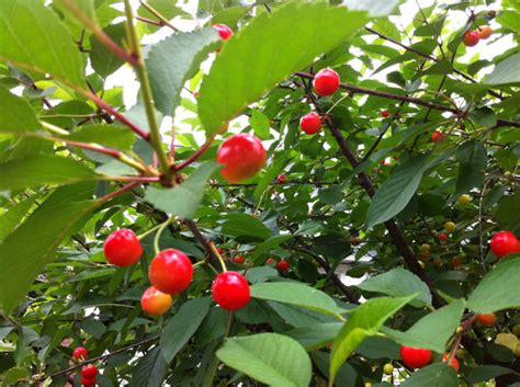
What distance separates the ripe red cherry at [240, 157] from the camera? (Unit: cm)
Roughly 30.9 cm.
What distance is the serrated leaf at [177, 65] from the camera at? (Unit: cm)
Roughly 32.5 cm.
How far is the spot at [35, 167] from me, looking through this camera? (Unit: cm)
Roughly 30.4 cm.
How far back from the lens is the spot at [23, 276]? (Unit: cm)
Roughly 35.5 cm.
